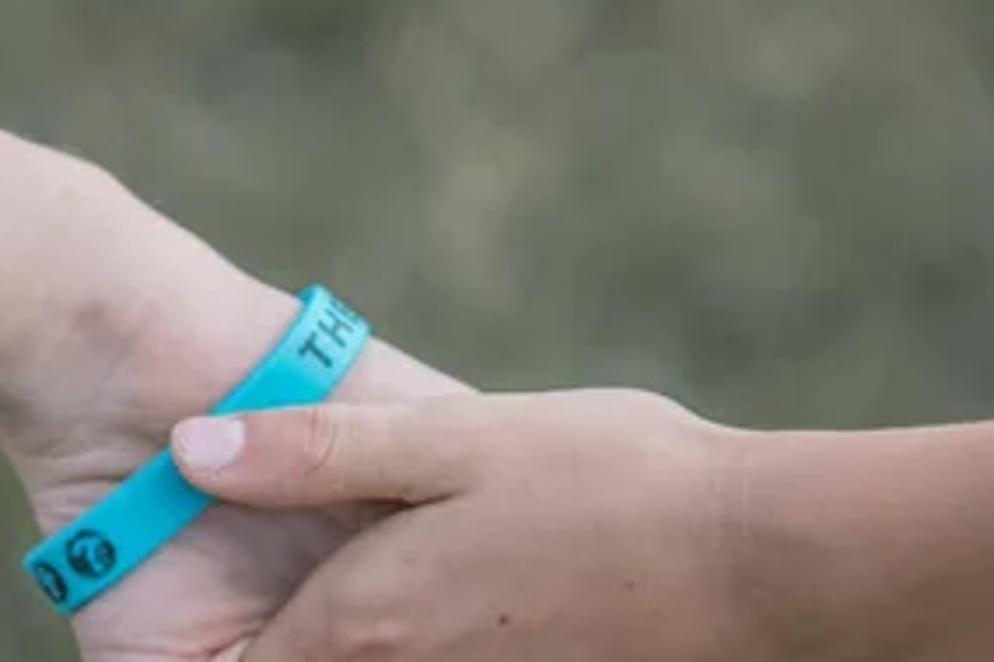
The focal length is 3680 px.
Which is closest to the camera between point column 470, row 586 and point column 299, row 222?
point column 470, row 586
Using depth, how far is point column 299, row 222 from the blue wristband @ column 162, row 478? Answer in meters. Digits only.
0.219
Tell me the distance between the camera and the blue wristband. Answer in meters. Digits only.
0.601
Camera distance of point column 166, row 604? Answer in meters. Digits only.
0.614
Straight-line distance, point column 166, row 604 to point column 470, row 586? Answer in meters. Digits only.
0.054
